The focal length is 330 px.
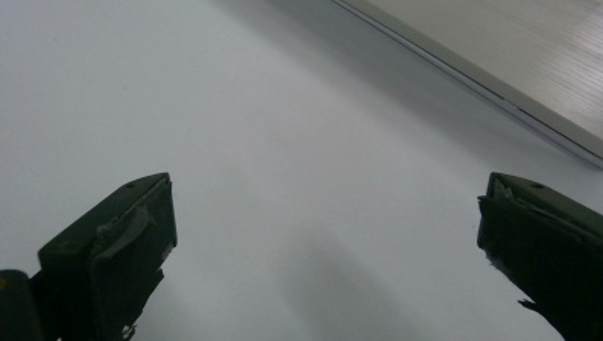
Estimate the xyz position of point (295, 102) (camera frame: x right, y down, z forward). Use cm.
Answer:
(-0.4, -4.1, 19.9)

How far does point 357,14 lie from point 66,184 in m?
0.22

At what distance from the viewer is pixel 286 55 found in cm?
22.0

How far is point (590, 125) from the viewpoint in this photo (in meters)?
0.18

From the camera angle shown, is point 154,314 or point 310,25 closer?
point 154,314

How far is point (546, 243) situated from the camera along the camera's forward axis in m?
0.07

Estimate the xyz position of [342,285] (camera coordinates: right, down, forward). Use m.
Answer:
(0.018, 0.050, 0.144)

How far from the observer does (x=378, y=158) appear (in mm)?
180

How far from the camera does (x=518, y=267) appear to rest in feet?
0.25

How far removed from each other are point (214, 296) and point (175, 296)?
0.02 m

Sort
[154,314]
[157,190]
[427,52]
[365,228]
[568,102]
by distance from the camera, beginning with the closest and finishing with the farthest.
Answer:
[157,190]
[154,314]
[365,228]
[568,102]
[427,52]

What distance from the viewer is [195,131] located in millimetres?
184

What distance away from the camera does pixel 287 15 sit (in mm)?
243

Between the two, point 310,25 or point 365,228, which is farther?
point 310,25

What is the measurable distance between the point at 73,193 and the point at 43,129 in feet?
0.16

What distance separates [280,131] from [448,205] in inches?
3.82

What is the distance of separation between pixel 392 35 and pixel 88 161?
206 mm

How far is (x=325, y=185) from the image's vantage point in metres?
0.17

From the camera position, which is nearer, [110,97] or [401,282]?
[401,282]

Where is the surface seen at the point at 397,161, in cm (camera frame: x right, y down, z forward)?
(5.2, -0.5, 17.9)

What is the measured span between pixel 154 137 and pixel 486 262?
0.18 metres

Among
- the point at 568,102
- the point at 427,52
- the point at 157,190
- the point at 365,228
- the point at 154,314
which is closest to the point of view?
the point at 157,190

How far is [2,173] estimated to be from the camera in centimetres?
16.4
